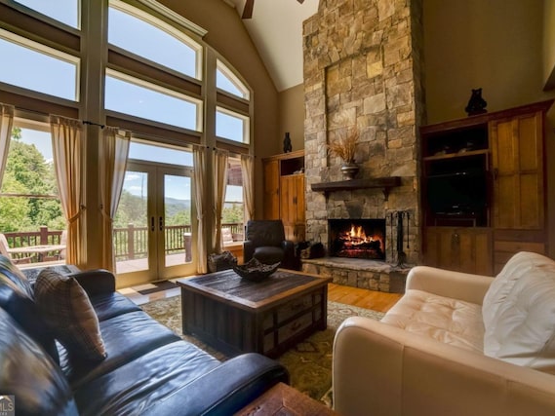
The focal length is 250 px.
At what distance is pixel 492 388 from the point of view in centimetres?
88

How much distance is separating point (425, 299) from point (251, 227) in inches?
134

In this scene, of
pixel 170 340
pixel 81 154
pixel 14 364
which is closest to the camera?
pixel 14 364

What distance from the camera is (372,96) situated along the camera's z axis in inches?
173

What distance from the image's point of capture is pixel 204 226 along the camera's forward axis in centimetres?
481

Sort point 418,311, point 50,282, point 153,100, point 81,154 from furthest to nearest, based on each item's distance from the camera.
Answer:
point 153,100 → point 81,154 → point 418,311 → point 50,282

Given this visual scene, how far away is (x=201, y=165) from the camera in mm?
4717

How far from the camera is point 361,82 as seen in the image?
449cm

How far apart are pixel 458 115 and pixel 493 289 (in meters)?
3.69

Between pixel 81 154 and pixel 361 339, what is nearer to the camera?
pixel 361 339

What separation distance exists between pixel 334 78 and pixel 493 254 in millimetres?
3786

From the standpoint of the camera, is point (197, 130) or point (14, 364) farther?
point (197, 130)

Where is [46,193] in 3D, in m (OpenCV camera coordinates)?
(-3.15, -0.20, 3.30)

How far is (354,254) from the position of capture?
4.64 m

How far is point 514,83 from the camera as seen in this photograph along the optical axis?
12.8 feet

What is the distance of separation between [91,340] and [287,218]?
4738mm

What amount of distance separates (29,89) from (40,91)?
0.10 metres

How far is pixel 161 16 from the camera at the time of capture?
4264mm

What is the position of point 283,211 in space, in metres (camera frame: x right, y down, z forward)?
(0.11, 0.09, 5.79)

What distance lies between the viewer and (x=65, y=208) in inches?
127

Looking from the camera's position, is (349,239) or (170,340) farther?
(349,239)

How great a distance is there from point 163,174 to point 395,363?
4325 millimetres

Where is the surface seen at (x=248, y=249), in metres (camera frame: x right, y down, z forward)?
(-0.56, 0.78, 4.72)
